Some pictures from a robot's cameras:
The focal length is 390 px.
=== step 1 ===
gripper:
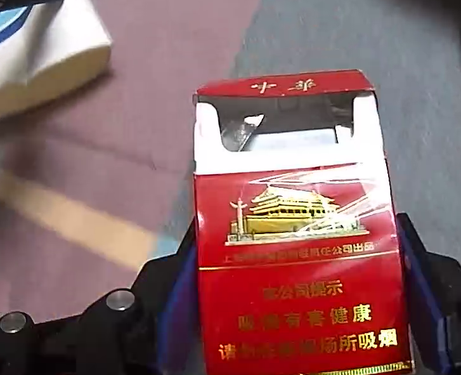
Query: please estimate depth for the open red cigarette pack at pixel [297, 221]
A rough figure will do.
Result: 102 mm
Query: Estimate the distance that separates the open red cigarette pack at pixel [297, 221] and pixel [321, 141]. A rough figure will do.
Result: 25 mm
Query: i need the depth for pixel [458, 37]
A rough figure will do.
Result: 136 mm
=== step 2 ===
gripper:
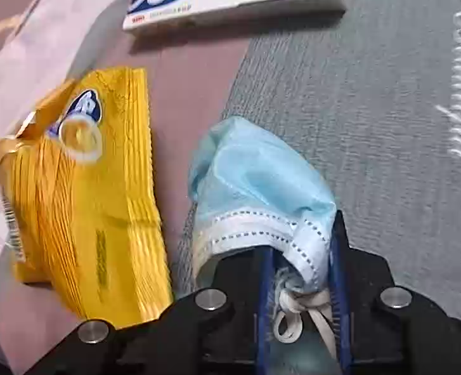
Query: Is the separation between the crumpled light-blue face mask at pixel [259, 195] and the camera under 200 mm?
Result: yes
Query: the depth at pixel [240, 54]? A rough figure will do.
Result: 201 mm
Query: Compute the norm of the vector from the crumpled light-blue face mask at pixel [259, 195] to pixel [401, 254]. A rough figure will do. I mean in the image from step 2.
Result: 67 mm
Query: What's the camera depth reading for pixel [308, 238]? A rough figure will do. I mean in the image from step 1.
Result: 101 mm
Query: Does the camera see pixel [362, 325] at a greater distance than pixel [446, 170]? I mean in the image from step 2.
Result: no
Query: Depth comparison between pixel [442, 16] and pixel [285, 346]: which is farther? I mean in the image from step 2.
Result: pixel [442, 16]
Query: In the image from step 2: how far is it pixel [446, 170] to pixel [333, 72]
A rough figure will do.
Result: 72 mm
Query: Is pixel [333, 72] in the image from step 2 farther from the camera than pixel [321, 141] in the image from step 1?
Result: yes
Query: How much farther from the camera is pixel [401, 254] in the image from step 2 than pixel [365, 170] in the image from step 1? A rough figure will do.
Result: 38 mm
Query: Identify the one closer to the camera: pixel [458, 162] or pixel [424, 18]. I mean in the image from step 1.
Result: pixel [458, 162]
